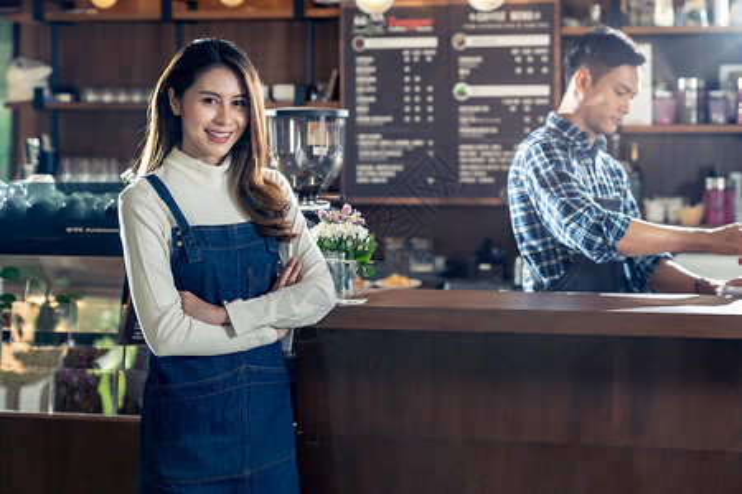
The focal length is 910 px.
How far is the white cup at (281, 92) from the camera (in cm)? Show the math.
Edges: (270, 93), (295, 93)
Real span ≈ 12.3 cm
Span in the image = 295 − 270 = 25 px
Depth = focal length × real span / span in the image = 910 × 12.3 / 25 = 447.7 cm
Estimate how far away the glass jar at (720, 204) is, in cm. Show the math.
Edges: (719, 176), (719, 225)
Real span ≈ 24.0 cm
Span in the image = 225 − 176 = 49 px
Depth = focal length × real span / span in the image = 910 × 24.0 / 49 = 445.7 cm
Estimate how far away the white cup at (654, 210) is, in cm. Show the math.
Edges: (654, 198), (654, 222)
Real span ≈ 11.9 cm
Span in the image = 222 − 198 = 24 px
Depth = focal length × real span / span in the image = 910 × 11.9 / 24 = 451.2 cm
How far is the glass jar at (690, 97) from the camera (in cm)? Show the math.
Edges: (690, 76), (690, 124)
Real span ≈ 22.9 cm
Span in the image = 124 − 76 = 48 px
Depth = focal length × real span / span in the image = 910 × 22.9 / 48 = 434.1 cm
